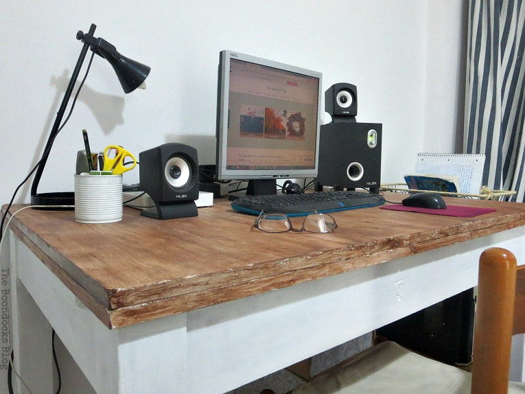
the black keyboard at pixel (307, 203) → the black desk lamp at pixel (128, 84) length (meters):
0.50
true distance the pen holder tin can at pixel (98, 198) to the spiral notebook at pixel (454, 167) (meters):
1.25
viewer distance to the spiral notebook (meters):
1.85
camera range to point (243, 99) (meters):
1.37
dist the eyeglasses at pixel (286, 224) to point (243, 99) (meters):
0.48
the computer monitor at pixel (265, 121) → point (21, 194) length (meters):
0.62
